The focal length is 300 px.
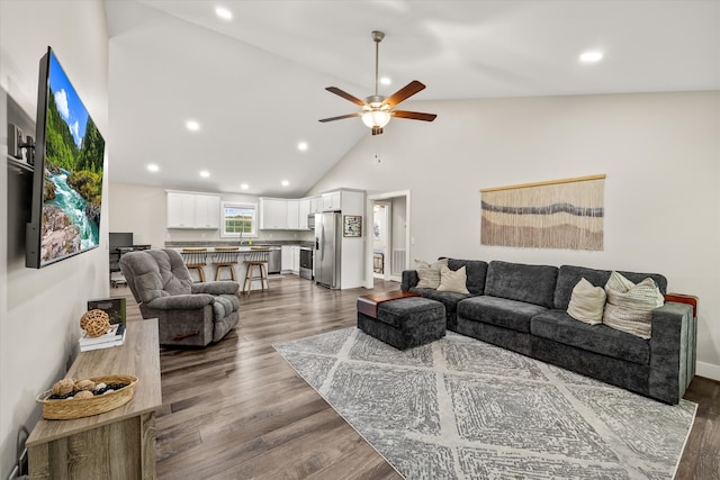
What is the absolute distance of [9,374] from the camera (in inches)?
42.7

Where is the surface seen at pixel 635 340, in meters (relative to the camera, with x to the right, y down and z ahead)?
(2.28, 0.83, 2.52)

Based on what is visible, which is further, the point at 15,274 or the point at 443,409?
the point at 443,409

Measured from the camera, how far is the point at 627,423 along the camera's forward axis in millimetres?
2154

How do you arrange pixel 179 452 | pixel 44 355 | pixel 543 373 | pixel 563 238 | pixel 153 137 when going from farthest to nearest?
pixel 153 137, pixel 563 238, pixel 543 373, pixel 179 452, pixel 44 355

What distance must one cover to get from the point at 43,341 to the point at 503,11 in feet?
11.2

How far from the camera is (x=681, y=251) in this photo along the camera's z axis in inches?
118

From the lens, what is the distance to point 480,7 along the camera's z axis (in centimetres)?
222

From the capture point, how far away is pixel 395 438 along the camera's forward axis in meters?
1.97

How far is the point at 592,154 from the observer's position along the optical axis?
141 inches

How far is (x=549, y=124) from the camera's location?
13.0 feet

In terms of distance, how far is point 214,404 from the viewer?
2.35 metres

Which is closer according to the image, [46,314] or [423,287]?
[46,314]

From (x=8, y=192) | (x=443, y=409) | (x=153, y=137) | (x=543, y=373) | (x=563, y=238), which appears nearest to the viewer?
(x=8, y=192)

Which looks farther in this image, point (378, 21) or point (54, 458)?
point (378, 21)

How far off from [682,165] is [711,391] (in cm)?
207

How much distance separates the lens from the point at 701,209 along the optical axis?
2887mm

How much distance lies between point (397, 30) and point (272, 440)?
135 inches

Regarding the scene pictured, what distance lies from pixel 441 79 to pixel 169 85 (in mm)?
4091

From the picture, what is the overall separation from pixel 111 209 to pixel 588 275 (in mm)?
9041

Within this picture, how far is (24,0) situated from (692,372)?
5.06 meters

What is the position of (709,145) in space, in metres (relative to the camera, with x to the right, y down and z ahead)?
(3.27, -0.88, 2.85)

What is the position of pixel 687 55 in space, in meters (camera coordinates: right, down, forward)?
(2.52, -1.42, 2.34)
